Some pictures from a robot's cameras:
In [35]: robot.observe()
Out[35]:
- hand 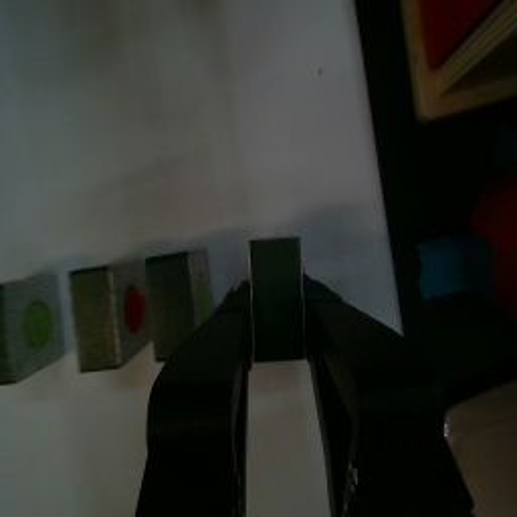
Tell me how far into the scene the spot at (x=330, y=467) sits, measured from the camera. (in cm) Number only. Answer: 10.2
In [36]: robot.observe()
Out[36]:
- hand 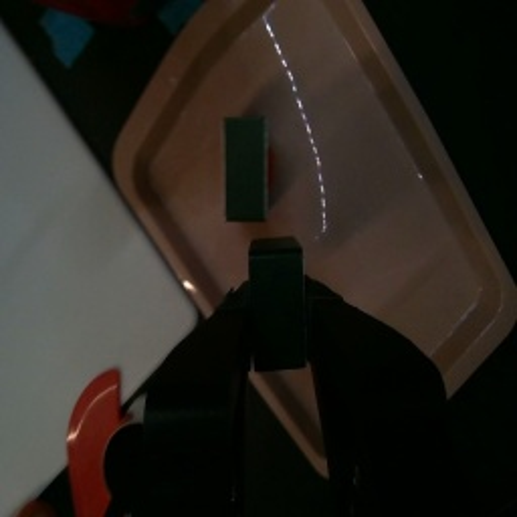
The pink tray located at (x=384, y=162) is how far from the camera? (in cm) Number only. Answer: 18.2
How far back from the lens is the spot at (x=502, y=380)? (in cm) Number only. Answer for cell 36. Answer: 20.1
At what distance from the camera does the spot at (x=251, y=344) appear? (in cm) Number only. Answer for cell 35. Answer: 11.1
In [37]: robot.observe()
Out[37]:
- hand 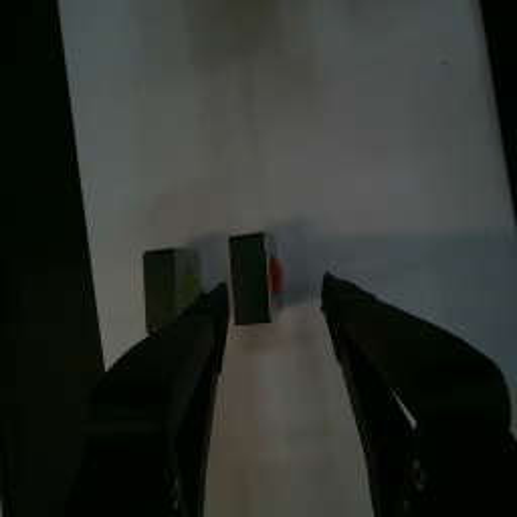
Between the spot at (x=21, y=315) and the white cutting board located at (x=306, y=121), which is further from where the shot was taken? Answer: spot at (x=21, y=315)
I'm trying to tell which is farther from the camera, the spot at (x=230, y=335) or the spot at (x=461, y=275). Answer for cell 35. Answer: spot at (x=461, y=275)
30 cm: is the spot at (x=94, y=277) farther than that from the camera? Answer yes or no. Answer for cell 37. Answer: no
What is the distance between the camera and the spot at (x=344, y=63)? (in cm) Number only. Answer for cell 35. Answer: 16.7
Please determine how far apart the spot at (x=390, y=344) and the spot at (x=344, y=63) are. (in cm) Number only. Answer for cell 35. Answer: 12.6
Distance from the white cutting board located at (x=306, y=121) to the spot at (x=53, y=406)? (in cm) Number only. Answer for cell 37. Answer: 24.5
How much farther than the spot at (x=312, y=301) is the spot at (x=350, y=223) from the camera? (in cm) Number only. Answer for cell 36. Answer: 7.4
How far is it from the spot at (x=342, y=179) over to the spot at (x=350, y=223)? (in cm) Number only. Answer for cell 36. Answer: 2.0
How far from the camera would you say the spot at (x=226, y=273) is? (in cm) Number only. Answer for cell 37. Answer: 21.2
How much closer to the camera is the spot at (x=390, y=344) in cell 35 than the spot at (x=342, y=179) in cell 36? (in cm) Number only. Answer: 10.0
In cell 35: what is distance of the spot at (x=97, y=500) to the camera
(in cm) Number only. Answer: 18.5
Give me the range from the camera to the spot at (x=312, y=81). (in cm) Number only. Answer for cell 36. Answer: 17.7
